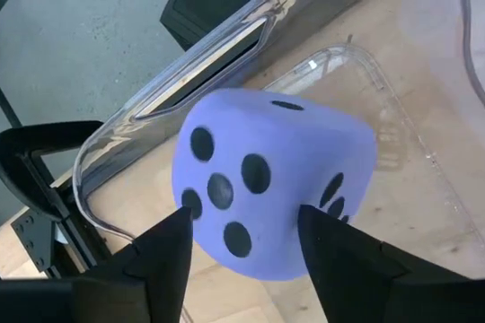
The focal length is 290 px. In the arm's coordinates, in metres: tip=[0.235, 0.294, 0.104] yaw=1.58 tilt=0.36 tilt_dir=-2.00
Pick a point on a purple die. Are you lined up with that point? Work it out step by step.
Purple die: pixel (273, 179)
Going straight down, the gripper lands at: (248, 208)
Gap right in the picture ~ 0.010 m
Gap up in the picture ~ 0.012 m
Picture right, in the arm's axes = (cos(yaw), sin(yaw)) = (cos(1.58), sin(1.58)) = (-0.009, 1.000)
Picture up, in the arm's axes = (-sin(yaw), cos(yaw)) = (-1.000, -0.009)
Move = gap right * picture right + gap up * picture up = 0.010 * (-0.009, 1.000) + 0.012 * (-1.000, -0.009) = (-0.012, 0.010) m
Goal = tip + move = (0.235, 0.294) + (-0.012, 0.010) = (0.223, 0.304) m
Length of the move = sqrt((-0.012)**2 + 0.010**2) = 0.016 m
Lined up (within 0.02 m)? 0.016 < 0.02, so yes
